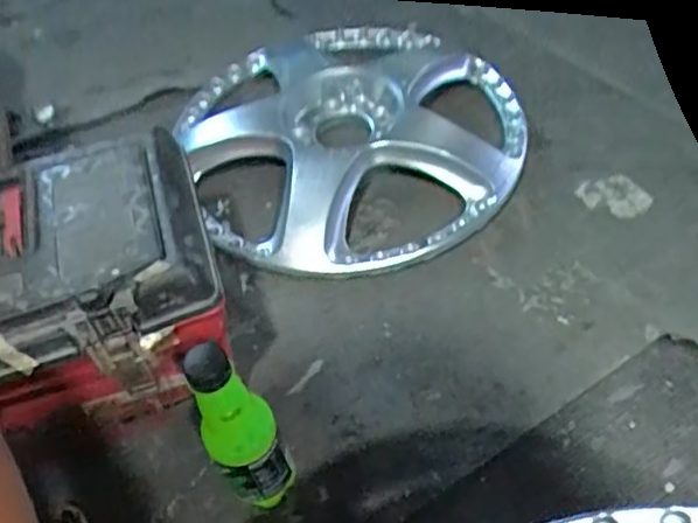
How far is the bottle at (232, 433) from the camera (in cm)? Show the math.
Edge pixels: (206, 340), (268, 507)
True span ≈ 13.7 cm
Apparent span = √((268 - 206)² + (507 - 340)²) = 178 px
Focal length ≈ 680 px
Depth = focal length · true span / apparent span = 680 · 13.7 / 178 = 52.3 cm
